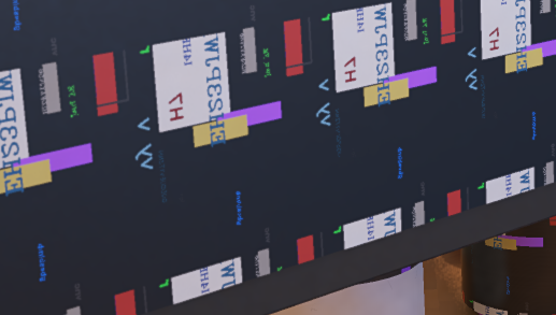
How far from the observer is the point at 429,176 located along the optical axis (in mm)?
398

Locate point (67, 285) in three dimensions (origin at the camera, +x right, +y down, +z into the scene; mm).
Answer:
(-50, 30, 322)

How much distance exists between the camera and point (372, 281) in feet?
2.022

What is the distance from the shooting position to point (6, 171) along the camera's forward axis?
307 mm

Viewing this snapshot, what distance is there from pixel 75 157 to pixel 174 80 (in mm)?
33

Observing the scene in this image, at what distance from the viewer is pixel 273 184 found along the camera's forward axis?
360mm

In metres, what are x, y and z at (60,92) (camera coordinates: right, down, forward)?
(-0.050, -0.015, 0.313)

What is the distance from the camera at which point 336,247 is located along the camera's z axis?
1.239ft

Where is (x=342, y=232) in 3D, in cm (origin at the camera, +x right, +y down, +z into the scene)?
(1.8, 2.1, 37.8)

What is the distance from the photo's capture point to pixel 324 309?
2.021 ft

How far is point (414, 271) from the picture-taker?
63.5cm

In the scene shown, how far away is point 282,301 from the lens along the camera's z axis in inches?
14.48

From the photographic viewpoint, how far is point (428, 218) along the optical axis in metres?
0.400
